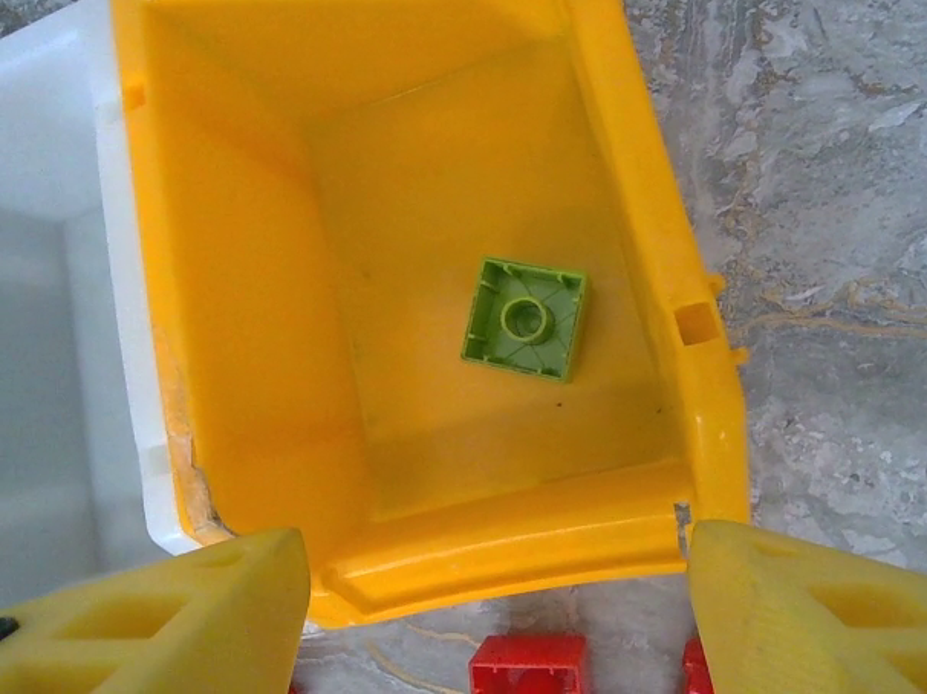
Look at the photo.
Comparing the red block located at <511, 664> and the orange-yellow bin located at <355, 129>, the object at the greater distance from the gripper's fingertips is the orange-yellow bin.
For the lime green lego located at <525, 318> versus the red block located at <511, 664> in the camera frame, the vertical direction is up.
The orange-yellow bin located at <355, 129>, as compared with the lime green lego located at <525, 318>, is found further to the left in the image.
